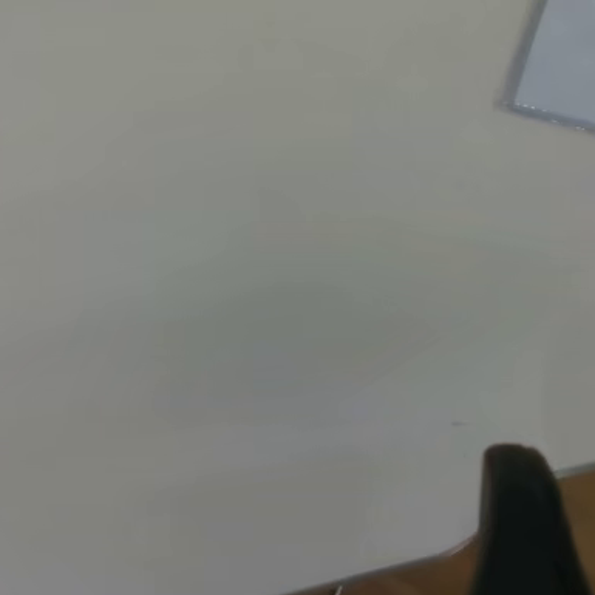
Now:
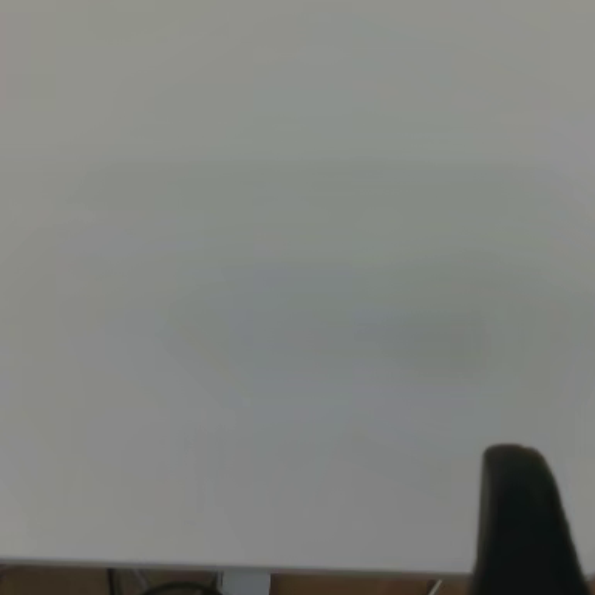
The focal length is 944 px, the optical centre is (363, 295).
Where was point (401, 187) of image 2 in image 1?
[197, 216]
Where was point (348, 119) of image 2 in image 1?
[127, 160]
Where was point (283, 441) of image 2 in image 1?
[140, 500]
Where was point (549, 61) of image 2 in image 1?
[311, 60]
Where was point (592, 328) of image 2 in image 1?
[412, 308]
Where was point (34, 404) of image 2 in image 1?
out of view
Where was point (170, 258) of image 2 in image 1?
out of view
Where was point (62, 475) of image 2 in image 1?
out of view
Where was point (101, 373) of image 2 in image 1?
out of view
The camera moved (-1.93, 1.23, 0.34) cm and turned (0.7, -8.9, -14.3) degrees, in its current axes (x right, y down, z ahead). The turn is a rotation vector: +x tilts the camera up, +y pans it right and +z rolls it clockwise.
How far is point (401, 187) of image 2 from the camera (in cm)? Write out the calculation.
In image 1: (197, 216)
Lens distortion: small
With the camera's turn undone = (197, 216) rotated by (-0.7, 8.9, 14.3) degrees = (367, 209)
Disparity in x = 367 - 401 = -34 px
Pixels from centre = 367 - 363 = 4 px
Depth = (focal length * move right - pixels from centre * move ahead) / disparity = (944 * (-1.93) - 4 * 0.34) / (-34) = (-1821.92 - 1.36) / (-34) = -1823.28 / (-34) = 53.6 cm
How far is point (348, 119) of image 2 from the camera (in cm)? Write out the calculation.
In image 1: (127, 160)
Lens distortion: small
With the camera's turn undone = (127, 160) rotated by (-0.7, 8.9, 14.3) degrees = (315, 140)
Disparity in x = 315 - 348 = -33 px
Pixels from centre = 315 - 363 = -48 px
Depth = (focal length * move right - pixels from centre * move ahead) / disparity = (944 * (-1.93) - (-48) * 0.34) / (-33) = (-1821.92 - (-16.32)) / (-33) = -1805.6 / (-33) = 54.7 cm
